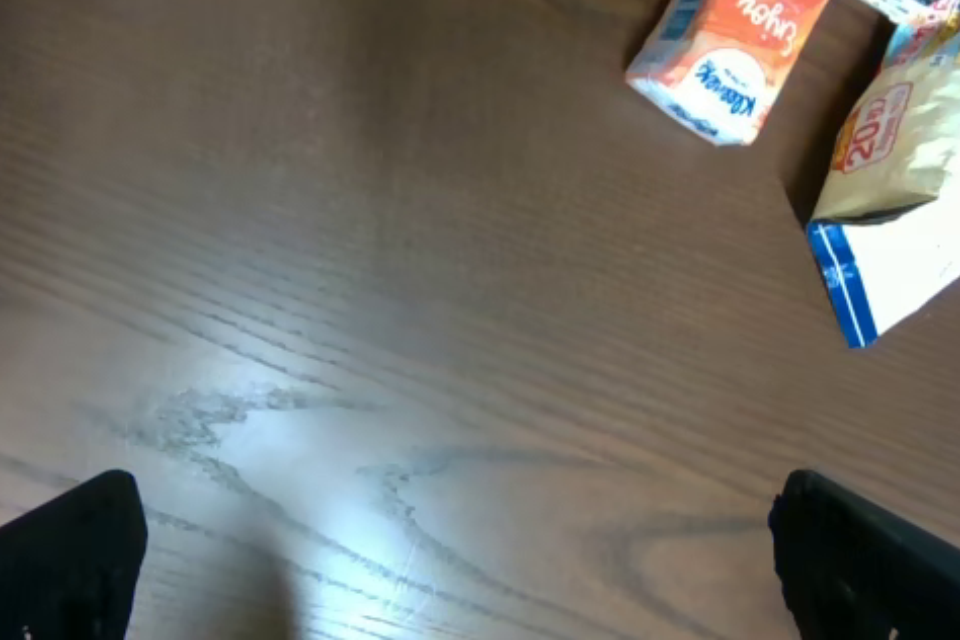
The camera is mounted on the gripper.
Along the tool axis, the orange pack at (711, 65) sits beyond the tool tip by 7.3 in.
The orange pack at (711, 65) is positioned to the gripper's right.
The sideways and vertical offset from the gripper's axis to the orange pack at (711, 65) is 3.9 in to the right and 1.4 in up.
